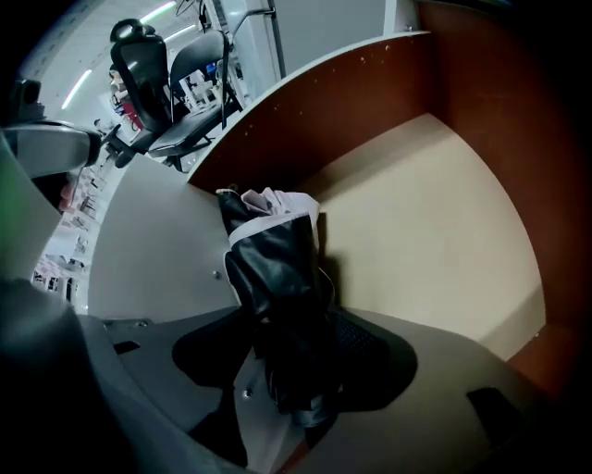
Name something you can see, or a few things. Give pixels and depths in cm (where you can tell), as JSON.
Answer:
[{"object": "open drawer", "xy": [444, 230]}, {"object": "folded black umbrella", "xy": [275, 268], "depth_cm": 8.1}]

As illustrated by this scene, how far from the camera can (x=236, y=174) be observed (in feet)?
0.40

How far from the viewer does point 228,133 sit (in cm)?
8.9

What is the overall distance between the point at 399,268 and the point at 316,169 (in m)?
0.13

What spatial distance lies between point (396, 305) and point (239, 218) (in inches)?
5.60

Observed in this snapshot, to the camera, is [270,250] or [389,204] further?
[389,204]

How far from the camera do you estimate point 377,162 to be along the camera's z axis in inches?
4.70

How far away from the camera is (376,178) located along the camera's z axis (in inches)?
4.67

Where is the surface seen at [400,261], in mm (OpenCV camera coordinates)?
(90, 21, 99)

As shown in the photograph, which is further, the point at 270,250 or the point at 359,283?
the point at 359,283

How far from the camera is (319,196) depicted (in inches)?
5.75

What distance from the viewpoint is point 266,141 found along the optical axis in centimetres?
10.5

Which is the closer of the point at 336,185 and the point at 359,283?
the point at 359,283

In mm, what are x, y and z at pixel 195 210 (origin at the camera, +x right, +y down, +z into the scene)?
(-81, -22, 102)

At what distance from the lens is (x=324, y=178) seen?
146 millimetres

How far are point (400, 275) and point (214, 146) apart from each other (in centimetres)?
18.7

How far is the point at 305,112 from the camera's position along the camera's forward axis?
0.09 m

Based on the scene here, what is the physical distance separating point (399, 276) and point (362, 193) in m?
0.08
